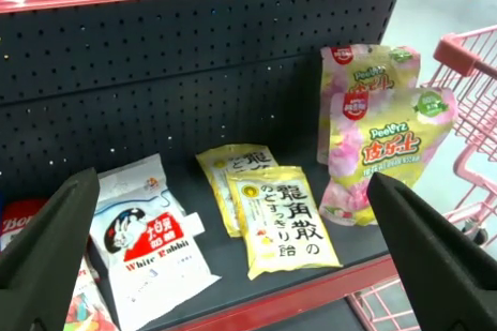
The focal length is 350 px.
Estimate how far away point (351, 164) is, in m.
0.476
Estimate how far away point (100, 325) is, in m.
0.422
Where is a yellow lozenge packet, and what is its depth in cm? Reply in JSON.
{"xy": [285, 234], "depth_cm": 50.1}
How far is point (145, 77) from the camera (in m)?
0.506
